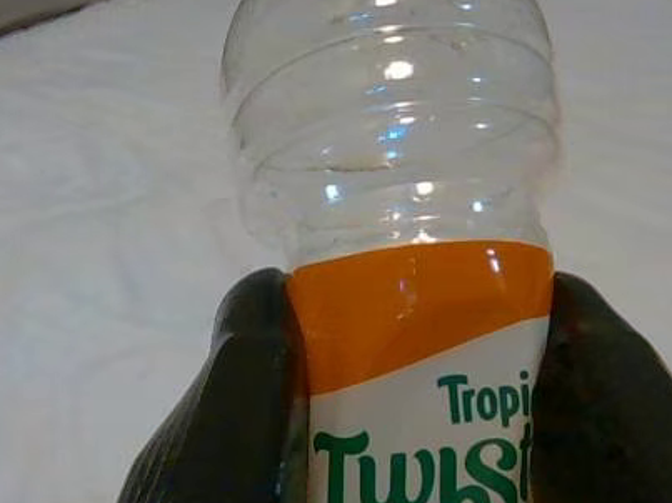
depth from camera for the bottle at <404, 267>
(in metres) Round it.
0.08
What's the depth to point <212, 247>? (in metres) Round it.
0.38
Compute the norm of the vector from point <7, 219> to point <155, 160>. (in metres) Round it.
0.10
